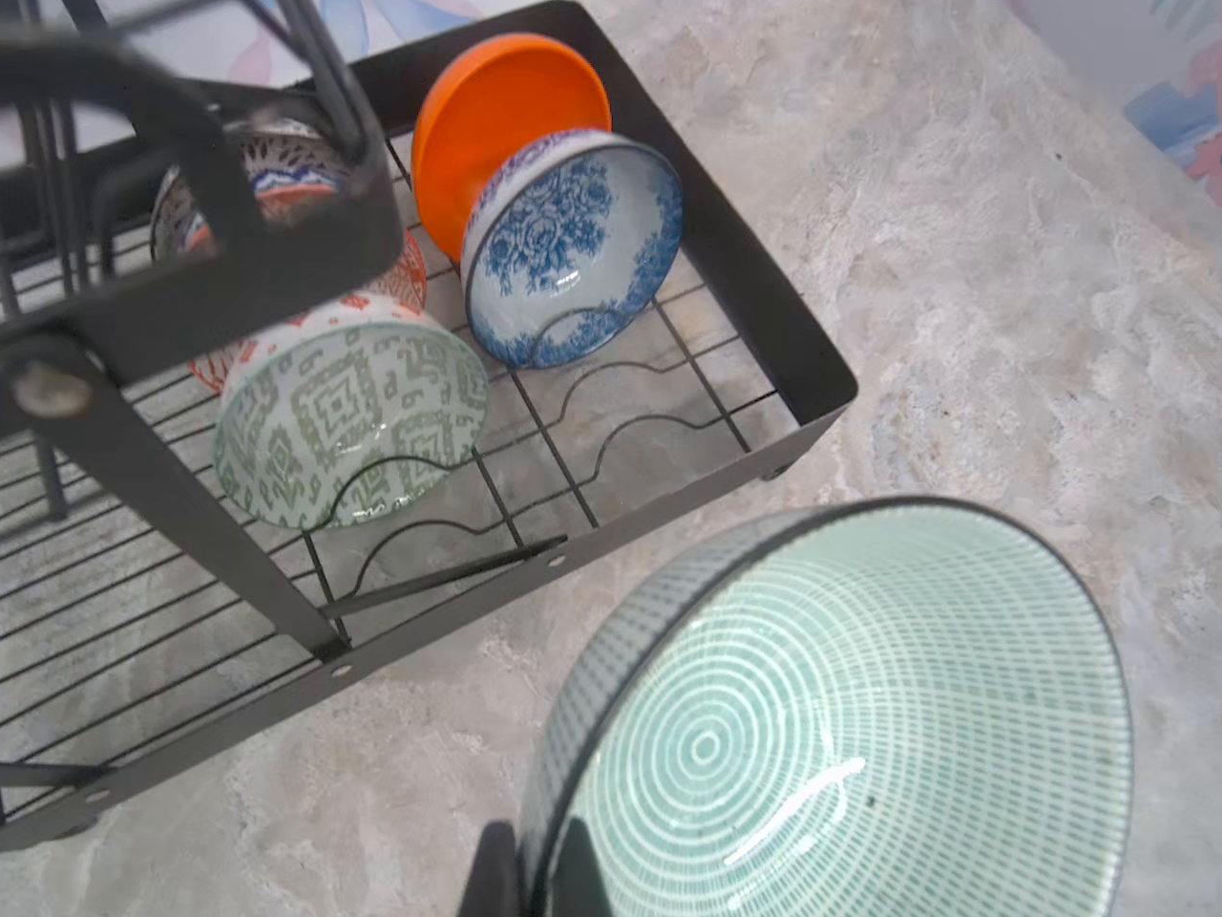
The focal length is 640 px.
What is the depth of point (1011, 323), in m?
0.38
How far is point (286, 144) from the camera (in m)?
0.27
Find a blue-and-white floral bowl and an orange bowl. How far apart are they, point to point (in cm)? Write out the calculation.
Blue-and-white floral bowl: at (572, 259), depth ≈ 35.9 cm
Orange bowl: at (500, 108), depth ≈ 33.3 cm
Difference in the image plane ≈ 7.6 cm
Depth difference = 35.9 - 33.3 = 2.6 cm
Straight-line distance = sqrt(difference in the image plane^2 + depth difference^2) = sqrt(7.6^2 + 2.6^2) = 8.0 cm
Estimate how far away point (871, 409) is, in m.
0.36
